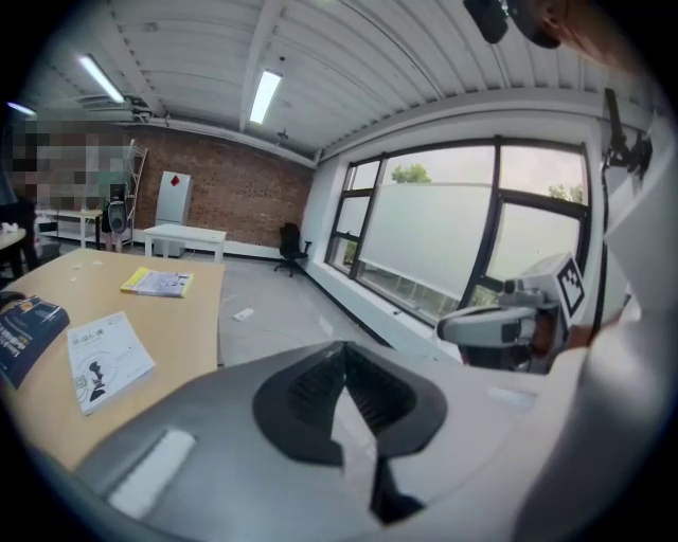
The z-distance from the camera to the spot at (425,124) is 1.4 m.
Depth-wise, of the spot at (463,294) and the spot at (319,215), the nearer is the spot at (463,294).
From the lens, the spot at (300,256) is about 3.3 m away.
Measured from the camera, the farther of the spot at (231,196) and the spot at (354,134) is the spot at (231,196).
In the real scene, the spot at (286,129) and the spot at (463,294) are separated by 3.9 m, point to point.
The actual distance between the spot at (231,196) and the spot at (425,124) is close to 3.7 m.
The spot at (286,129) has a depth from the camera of 2.5 m.
